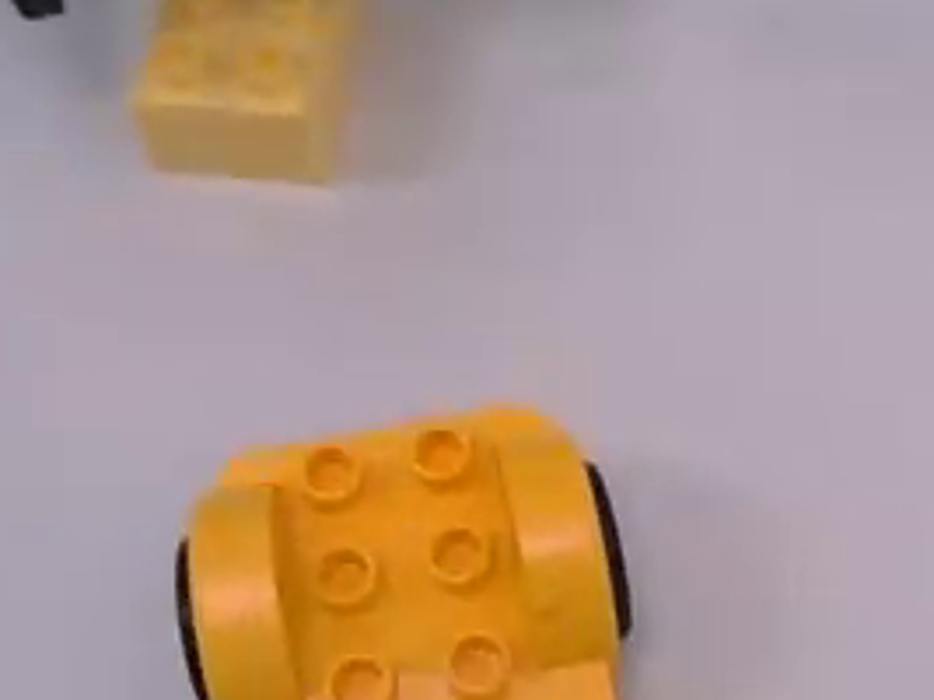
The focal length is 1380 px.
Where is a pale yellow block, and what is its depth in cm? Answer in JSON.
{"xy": [236, 96], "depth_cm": 23.4}
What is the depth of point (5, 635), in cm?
20.8
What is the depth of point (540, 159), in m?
0.252
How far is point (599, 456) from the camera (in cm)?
22.2
